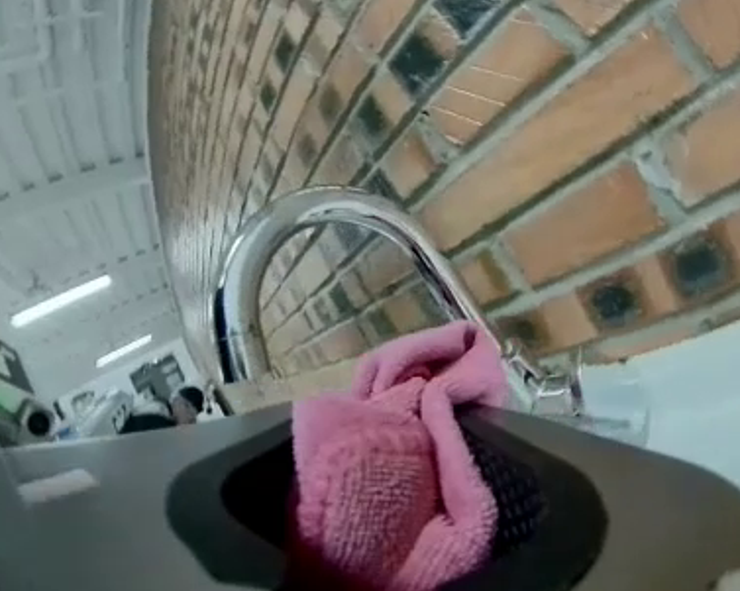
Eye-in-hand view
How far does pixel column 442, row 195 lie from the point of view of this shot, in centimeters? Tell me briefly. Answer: About 24.2 centimetres.
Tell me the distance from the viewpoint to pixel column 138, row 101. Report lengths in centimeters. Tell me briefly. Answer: About 148.5 centimetres.
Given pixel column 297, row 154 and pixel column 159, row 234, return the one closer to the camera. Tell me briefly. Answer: Pretty sure it's pixel column 297, row 154.
